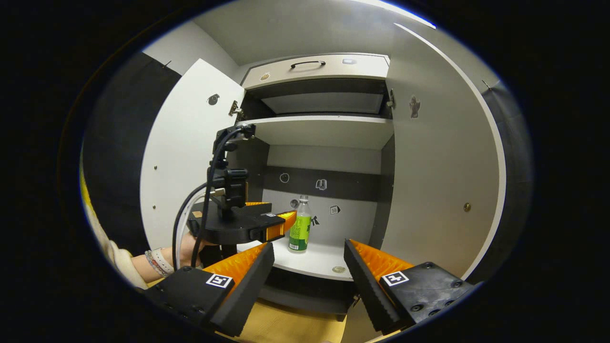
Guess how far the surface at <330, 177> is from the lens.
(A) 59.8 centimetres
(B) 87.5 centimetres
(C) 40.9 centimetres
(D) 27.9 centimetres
(A) 59.8 centimetres

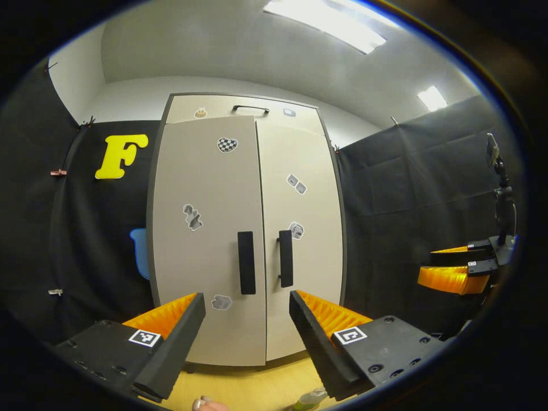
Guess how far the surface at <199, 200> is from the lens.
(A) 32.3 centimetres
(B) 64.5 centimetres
(A) 32.3 centimetres

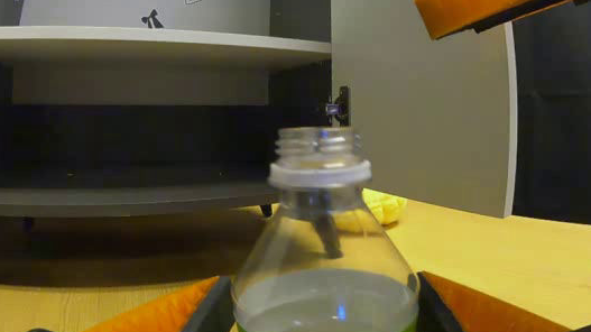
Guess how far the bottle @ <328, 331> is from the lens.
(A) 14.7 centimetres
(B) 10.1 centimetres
(B) 10.1 centimetres

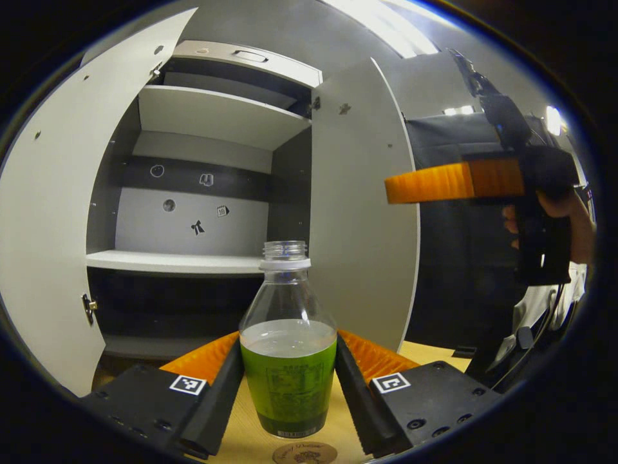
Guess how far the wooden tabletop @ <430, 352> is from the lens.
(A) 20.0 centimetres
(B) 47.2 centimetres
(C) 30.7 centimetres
(B) 47.2 centimetres

